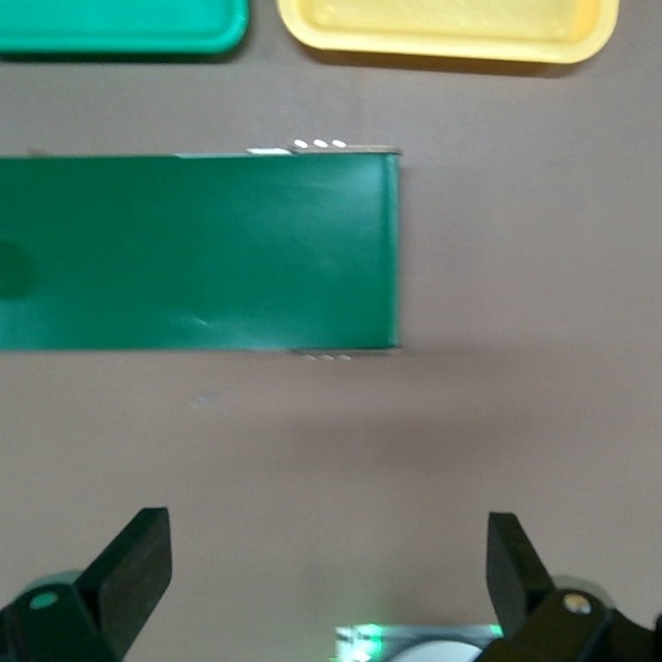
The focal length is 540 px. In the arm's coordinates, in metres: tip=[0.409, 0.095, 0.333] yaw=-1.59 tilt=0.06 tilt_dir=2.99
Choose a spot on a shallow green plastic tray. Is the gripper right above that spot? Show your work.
Shallow green plastic tray: pixel (175, 23)
Going straight down, the gripper lands at: (355, 345)
Gap right in the picture ≈ -0.145 m
Gap up in the picture ≈ 0.263 m
Picture right, in the arm's axes = (cos(yaw), sin(yaw)) = (cos(-1.59), sin(-1.59)) = (-0.019, -1.000)
Picture up, in the arm's axes = (-sin(yaw), cos(yaw)) = (1.000, -0.019)
Move = gap right * picture right + gap up * picture up = -0.145 * (-0.019, -1.000) + 0.263 * (1.000, -0.019) = (0.266, 0.140) m
New position = tip + move = (0.409, 0.095) + (0.266, 0.140) = (0.675, 0.235) m
Distance to move = sqrt(0.266^2 + 0.140^2) = 0.301 m
Lined up (within 0.02 m)? 0.301 >= 0.02, so no
